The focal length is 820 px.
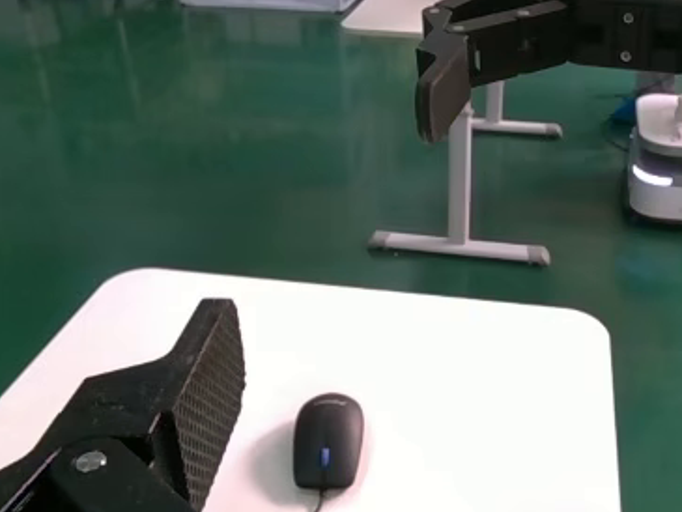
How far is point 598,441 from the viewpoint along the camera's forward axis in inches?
28.76

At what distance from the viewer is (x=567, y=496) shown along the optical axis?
2.228 feet

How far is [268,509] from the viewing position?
0.686 meters

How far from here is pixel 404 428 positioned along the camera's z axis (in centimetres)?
75.9

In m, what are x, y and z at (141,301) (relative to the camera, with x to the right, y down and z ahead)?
(-0.220, 0.052, 0.951)

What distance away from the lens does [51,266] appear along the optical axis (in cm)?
269.2

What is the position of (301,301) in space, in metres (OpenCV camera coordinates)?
(-0.041, 0.052, 0.937)

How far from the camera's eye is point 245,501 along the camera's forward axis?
69.5 centimetres

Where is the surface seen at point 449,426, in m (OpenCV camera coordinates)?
(0.103, 0.161, 0.757)

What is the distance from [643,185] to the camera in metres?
2.606

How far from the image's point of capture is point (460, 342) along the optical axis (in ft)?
2.837

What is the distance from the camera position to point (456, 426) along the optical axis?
0.756 m
